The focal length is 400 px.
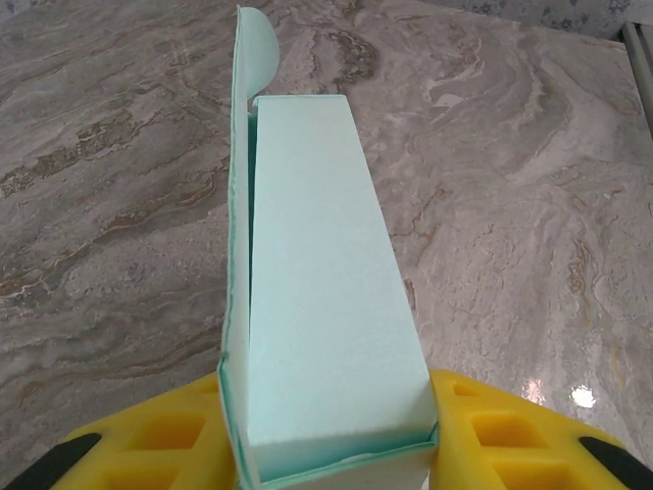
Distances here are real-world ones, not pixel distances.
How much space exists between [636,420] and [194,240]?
0.963 feet

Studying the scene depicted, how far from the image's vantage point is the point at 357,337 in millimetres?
88

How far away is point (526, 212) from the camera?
318 mm

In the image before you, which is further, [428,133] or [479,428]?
[428,133]

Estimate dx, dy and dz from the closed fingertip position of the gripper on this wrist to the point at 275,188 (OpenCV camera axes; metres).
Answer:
(-0.018, -0.053, 0.031)

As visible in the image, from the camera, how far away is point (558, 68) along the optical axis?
1.520 ft

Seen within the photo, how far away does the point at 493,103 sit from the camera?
410 millimetres

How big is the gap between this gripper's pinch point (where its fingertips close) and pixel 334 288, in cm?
2.5

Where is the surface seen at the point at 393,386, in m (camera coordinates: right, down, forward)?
(0.012, 0.028, 0.081)

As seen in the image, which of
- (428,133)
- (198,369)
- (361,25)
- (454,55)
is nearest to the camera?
(198,369)

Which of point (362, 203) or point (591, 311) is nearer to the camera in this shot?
point (362, 203)

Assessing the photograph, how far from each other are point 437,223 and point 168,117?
25.5 centimetres

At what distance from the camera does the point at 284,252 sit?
105 millimetres

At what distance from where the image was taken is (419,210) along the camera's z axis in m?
0.31

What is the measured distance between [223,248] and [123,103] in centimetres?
20.2

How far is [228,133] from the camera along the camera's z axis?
355 mm

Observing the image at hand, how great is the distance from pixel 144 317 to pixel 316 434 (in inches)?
8.04

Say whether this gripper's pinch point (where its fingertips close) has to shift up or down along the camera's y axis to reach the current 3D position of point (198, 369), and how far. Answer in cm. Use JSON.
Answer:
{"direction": "down", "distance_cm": 3.5}

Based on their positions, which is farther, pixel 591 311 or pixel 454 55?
pixel 454 55

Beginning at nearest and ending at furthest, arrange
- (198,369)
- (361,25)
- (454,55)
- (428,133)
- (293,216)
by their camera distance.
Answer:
1. (293,216)
2. (198,369)
3. (428,133)
4. (454,55)
5. (361,25)

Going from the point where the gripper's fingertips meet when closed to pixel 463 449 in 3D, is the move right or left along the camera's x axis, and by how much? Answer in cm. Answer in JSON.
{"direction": "right", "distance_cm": 2.1}

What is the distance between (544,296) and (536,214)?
7.7cm

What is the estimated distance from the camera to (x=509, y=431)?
0.07 meters

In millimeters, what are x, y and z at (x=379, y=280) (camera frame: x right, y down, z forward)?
(12, 9, 100)

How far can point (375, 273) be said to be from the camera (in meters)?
0.10

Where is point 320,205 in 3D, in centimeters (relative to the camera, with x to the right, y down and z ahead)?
(-0.3, -1.2, 11.9)

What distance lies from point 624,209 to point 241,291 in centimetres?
35.6
